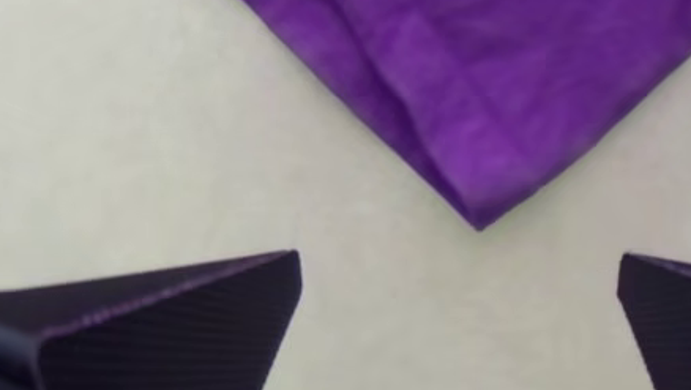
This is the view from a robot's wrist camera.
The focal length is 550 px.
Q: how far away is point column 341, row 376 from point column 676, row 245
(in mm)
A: 136
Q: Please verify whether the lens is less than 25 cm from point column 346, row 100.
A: Yes.
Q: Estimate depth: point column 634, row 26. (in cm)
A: 15.2
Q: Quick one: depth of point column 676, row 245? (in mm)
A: 174
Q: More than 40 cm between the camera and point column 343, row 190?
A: No.
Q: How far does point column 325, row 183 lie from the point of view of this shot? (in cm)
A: 18.4
